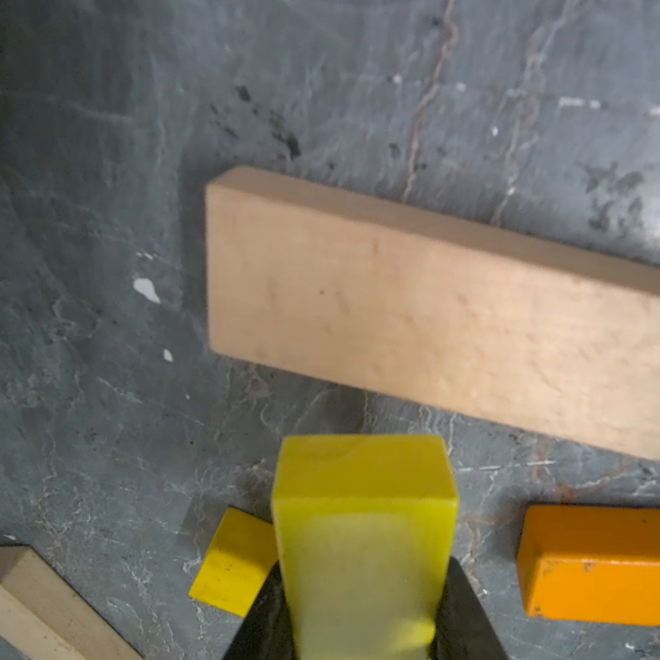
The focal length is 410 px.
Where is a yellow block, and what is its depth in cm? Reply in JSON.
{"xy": [365, 495], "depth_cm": 6.4}
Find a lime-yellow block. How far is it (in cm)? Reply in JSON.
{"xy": [242, 551], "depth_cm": 11.8}
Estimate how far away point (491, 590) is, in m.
0.134
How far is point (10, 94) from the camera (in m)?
0.071
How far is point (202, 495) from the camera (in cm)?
12.4
